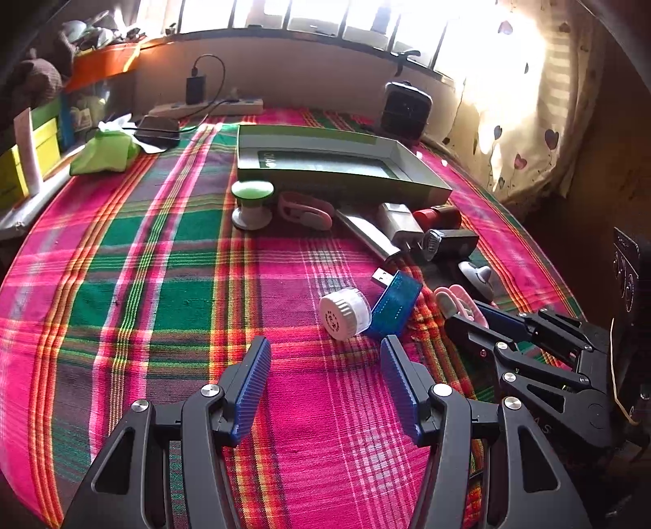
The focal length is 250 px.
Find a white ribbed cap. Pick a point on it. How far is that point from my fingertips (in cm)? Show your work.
Where the fingertips would meet: at (324, 341), depth: about 13.1 cm
White ribbed cap: at (346, 313), depth: about 12.7 cm
Forward = object depth - fingertip depth = 12.7 - 13.1 = -0.4 cm
Right of the fingertips: about 1.1 cm
Down from the fingertips: about -1.6 cm
Total distance = sqrt(forward^2 + right^2 + down^2) = sqrt((-0.4)^2 + 1.1^2 + (-1.6)^2) = 2.0 cm
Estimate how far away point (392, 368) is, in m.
0.097
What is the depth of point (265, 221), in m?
0.196
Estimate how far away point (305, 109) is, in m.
0.536
